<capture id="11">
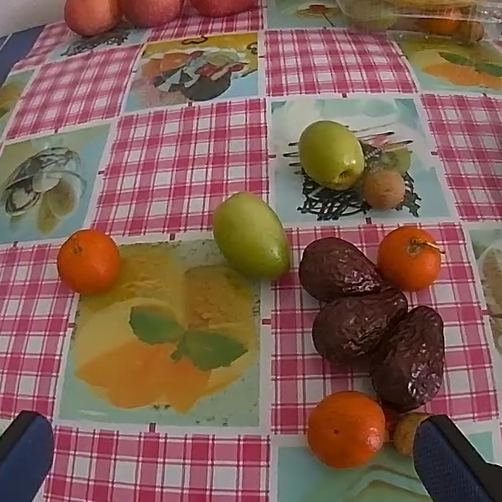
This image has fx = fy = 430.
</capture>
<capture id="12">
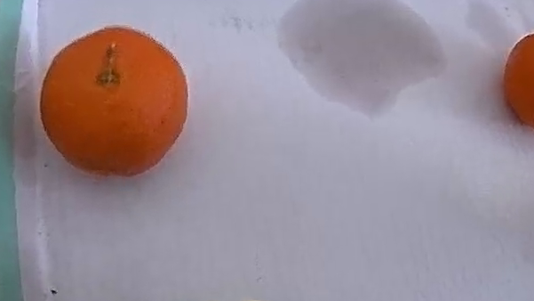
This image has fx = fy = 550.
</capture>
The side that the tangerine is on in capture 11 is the right.
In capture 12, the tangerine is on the left.
